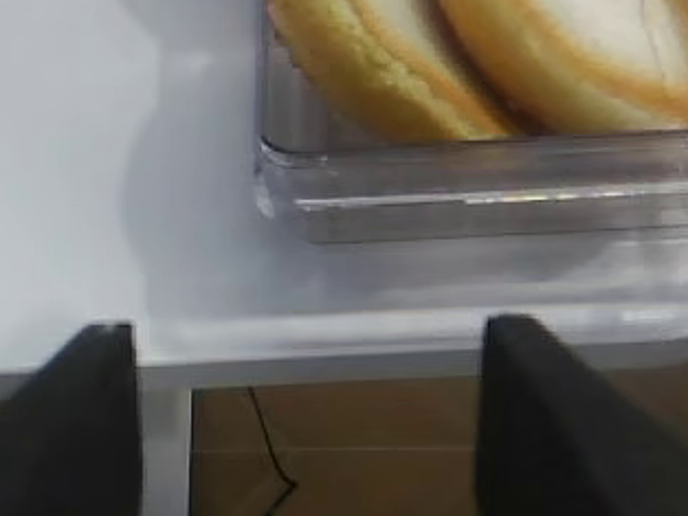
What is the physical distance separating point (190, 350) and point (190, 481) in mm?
858

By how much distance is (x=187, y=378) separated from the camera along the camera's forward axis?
28.9 centimetres

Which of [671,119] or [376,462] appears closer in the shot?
[671,119]

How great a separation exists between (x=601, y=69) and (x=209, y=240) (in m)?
0.12

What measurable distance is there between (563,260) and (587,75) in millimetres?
59

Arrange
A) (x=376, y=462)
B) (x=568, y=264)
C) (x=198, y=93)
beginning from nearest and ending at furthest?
(x=568, y=264) < (x=198, y=93) < (x=376, y=462)

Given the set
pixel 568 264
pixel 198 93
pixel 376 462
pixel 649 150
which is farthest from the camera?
pixel 376 462

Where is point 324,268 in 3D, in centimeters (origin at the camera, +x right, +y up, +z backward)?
(-0.5, -0.3, -29.5)

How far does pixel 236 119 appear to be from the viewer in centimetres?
32.2

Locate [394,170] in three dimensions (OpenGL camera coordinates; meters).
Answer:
(0.012, 0.020, -0.250)

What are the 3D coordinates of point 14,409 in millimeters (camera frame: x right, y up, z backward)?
(-29, -13, -95)

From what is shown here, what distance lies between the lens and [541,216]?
10.74 inches

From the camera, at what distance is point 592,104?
254 mm

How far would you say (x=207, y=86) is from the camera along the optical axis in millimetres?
329

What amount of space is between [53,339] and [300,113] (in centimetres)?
9.0

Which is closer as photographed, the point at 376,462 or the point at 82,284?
the point at 82,284

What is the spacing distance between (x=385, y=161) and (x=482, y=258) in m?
0.06

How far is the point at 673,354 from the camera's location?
292mm

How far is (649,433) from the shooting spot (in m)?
0.09

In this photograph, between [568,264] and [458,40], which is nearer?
[458,40]

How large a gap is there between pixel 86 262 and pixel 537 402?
22.0cm

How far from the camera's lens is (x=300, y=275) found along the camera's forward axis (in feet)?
0.96

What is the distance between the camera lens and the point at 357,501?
1.09 meters
